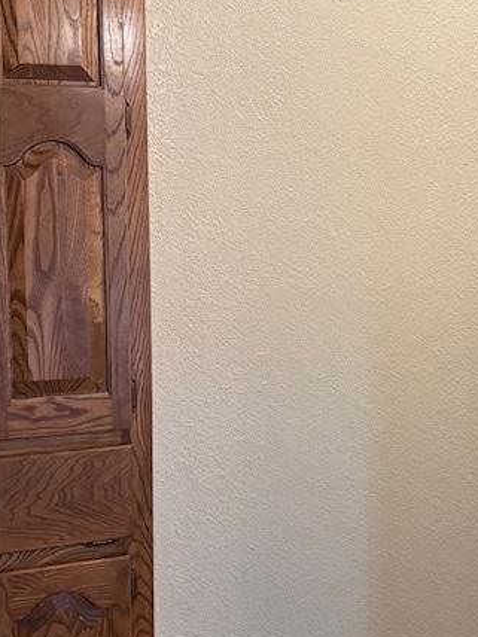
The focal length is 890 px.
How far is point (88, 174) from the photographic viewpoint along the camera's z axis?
1782 millimetres

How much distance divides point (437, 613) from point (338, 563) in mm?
314

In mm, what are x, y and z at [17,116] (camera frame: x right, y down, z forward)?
(-434, -394, 1722)

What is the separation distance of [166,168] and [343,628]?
115cm

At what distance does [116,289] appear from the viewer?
1.83m

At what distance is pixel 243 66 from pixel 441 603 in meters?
1.37

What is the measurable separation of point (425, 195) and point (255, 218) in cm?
42

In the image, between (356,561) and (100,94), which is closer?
(100,94)

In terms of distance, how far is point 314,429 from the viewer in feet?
6.71

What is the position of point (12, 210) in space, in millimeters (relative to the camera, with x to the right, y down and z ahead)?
(-449, -214, 1749)

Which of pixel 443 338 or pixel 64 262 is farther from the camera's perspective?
pixel 443 338

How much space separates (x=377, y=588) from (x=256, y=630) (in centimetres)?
32

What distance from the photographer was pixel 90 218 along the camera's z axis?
179cm

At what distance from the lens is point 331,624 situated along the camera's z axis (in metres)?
2.10

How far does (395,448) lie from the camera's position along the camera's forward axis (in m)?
2.12

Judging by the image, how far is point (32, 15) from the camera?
1709 mm

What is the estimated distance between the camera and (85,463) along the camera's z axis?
1.84m

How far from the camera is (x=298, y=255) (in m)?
1.99

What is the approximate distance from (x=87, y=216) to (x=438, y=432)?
1.00 meters

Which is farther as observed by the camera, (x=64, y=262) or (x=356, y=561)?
(x=356, y=561)

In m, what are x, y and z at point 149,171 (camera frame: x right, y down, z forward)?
(-0.19, -0.31, 1.85)
